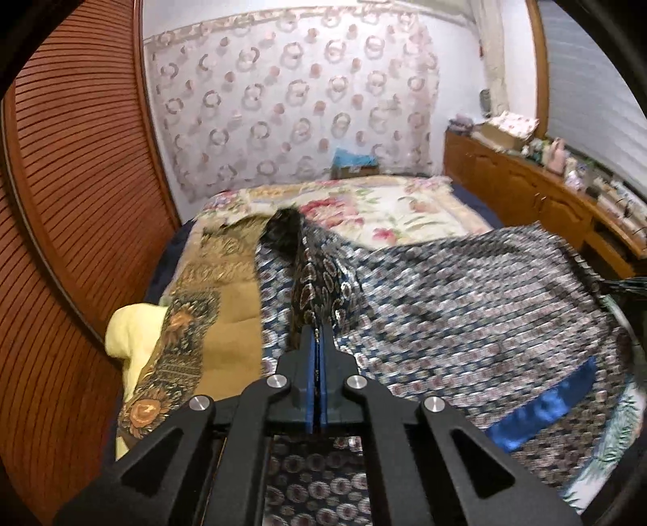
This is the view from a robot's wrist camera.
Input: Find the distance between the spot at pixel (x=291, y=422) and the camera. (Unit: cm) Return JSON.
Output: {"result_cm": 6.2}
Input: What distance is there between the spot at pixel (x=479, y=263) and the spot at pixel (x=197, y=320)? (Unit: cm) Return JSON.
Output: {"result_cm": 36.6}
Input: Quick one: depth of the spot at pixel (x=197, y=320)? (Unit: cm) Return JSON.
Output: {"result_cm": 20.5}
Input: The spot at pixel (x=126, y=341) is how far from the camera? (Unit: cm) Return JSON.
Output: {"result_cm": 30.0}
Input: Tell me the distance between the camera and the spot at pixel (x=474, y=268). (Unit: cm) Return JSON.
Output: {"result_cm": 30.3}
